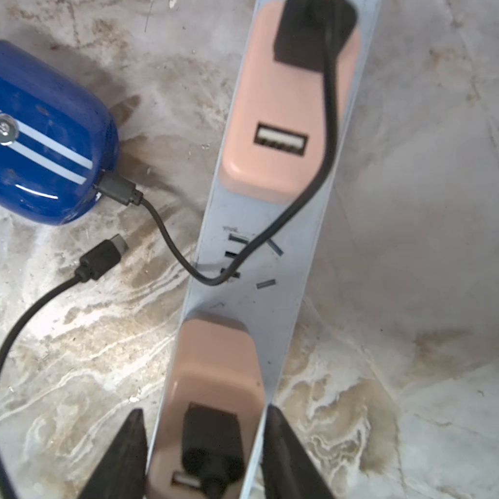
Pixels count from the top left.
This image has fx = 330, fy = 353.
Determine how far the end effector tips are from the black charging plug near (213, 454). 0.9 inches
